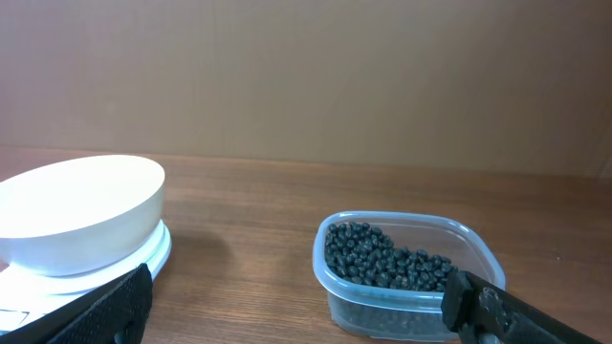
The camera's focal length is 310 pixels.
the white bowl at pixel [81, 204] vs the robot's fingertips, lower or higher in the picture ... higher
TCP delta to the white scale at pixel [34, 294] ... 25 cm to the left, 15 cm down and 14 cm forward
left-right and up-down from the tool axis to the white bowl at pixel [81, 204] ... 27 cm to the left and 12 cm down
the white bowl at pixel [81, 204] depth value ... 37 cm
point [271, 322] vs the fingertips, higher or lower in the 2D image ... lower
